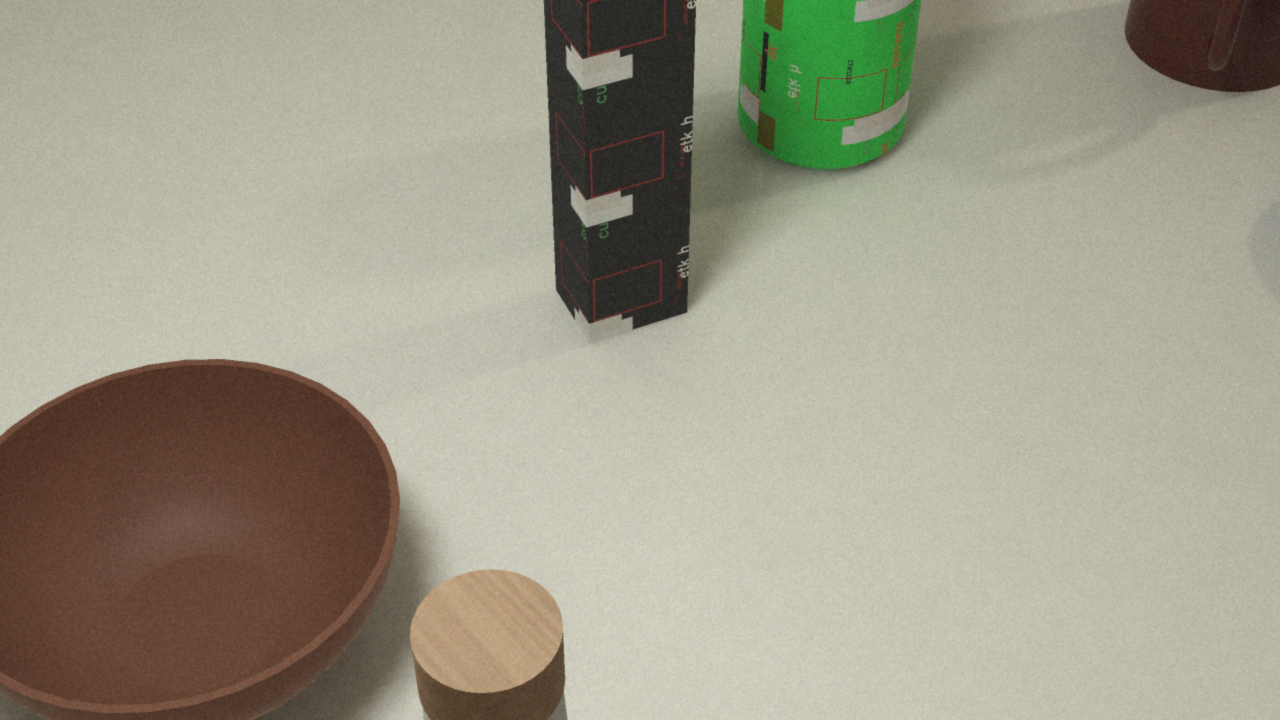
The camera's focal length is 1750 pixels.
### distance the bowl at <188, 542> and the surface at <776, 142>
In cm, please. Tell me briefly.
Around 32.7 centimetres.

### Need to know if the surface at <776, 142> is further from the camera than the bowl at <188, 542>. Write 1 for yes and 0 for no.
1

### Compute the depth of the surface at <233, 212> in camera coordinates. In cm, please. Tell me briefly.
The depth is 79.5 centimetres.

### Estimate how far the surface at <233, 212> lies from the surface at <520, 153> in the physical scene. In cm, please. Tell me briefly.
Around 13.6 centimetres.

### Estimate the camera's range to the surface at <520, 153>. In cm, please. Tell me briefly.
It's roughly 82.6 centimetres from the lens.

